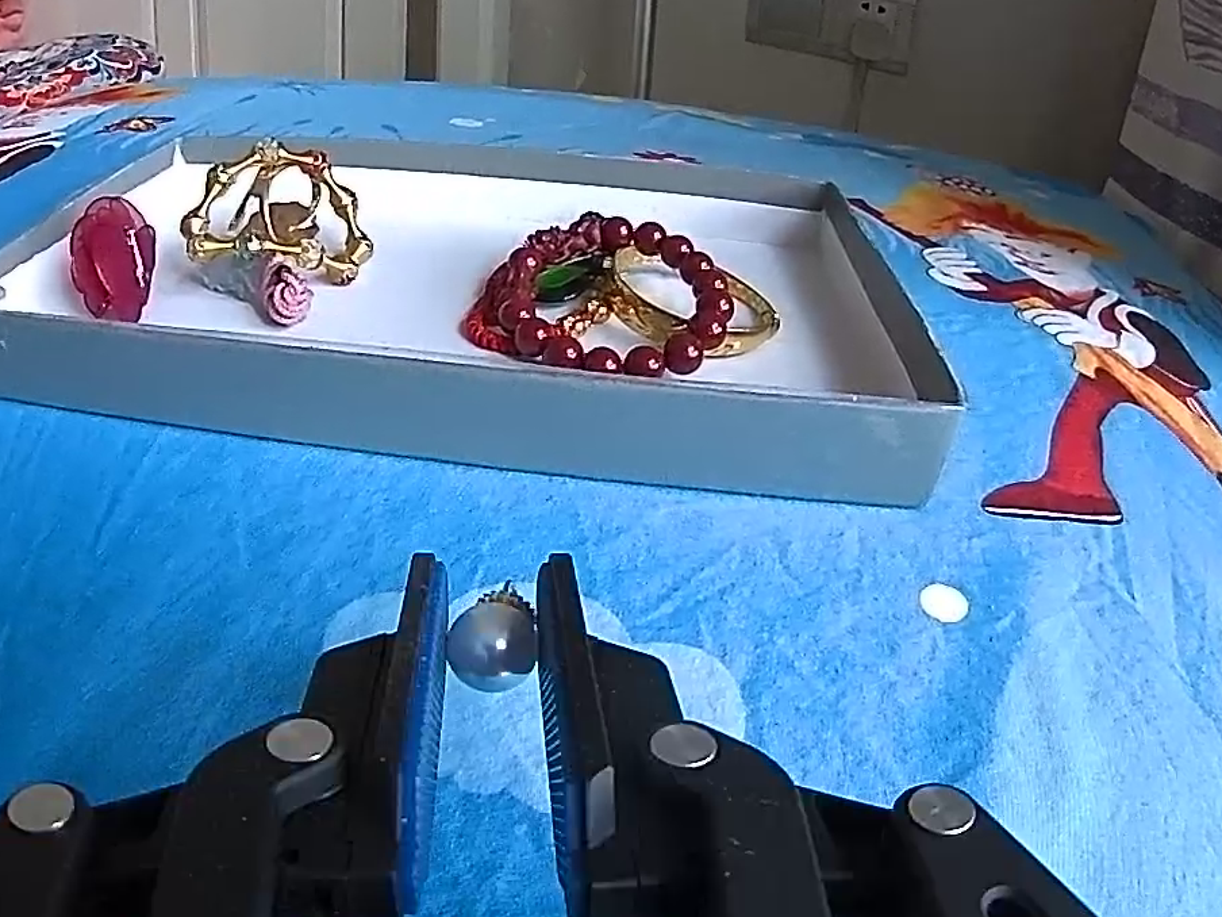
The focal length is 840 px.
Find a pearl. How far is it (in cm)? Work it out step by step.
Location: (496, 636)
Opposite edges: (467, 610), (522, 679)
Size in pixels = √((522 - 467)² + (679 - 610)²) = 88 px
True size ≈ 1.3 cm
Depth = focal length × true size / size in pixels = 840 × 1.3 / 88 = 12.4 cm
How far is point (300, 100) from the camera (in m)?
0.522
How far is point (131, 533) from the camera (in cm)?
18.6
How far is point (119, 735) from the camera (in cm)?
13.8
